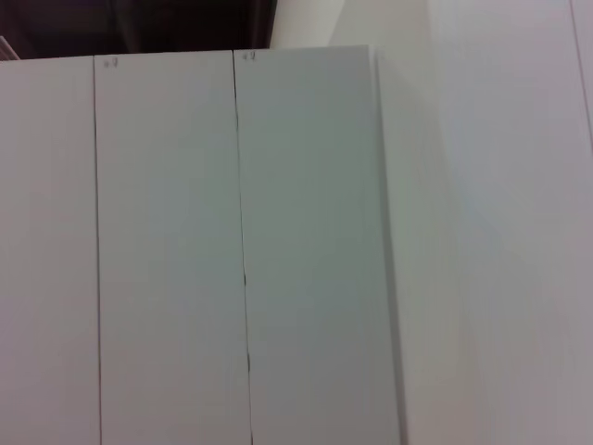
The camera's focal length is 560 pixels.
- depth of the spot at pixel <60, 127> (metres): 1.4
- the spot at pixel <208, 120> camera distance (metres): 1.4
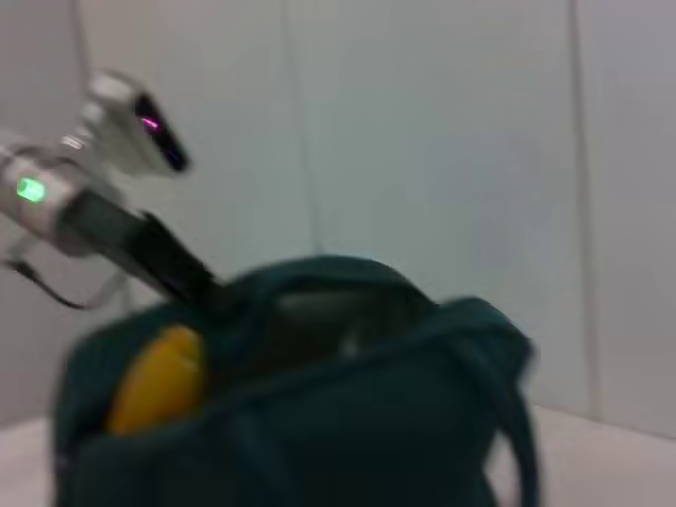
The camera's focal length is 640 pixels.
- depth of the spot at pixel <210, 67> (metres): 0.9
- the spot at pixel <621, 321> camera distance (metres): 0.5
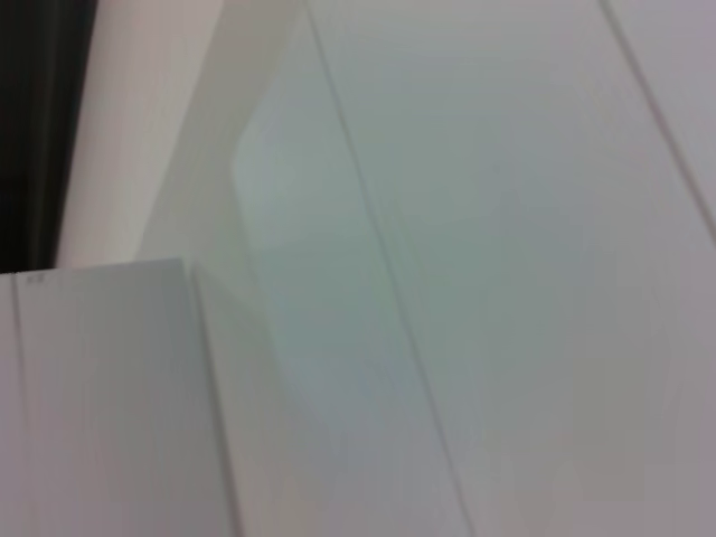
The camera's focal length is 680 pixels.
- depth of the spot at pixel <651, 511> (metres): 0.5
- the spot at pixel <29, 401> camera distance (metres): 1.3
